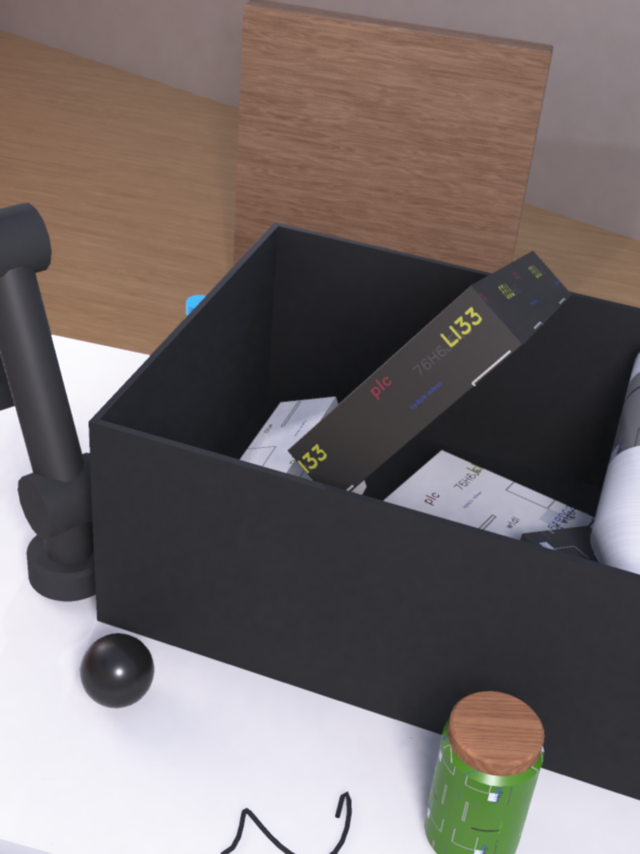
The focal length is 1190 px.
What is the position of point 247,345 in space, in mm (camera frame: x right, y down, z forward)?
(-77, -85, 1253)

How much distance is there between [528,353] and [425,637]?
0.40 metres

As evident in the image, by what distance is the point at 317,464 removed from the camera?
3.103 feet

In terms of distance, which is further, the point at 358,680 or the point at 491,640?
the point at 358,680

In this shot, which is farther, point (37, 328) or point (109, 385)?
point (109, 385)

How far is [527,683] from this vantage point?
0.93m

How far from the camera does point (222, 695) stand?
39.80 inches

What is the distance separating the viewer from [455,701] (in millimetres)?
968

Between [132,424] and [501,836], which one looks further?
[132,424]

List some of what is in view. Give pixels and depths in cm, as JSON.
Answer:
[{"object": "ball", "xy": [117, 670], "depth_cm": 95.5}]

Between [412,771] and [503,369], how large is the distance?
45.7 centimetres

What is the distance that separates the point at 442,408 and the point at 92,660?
348 mm

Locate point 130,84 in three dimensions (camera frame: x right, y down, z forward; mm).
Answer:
(-734, -1324, 4617)

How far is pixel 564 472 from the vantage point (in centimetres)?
128.9

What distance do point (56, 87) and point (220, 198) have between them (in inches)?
43.26

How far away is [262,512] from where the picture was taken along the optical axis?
930 millimetres

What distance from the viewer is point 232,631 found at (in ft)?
3.33

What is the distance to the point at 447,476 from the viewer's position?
1.18 metres
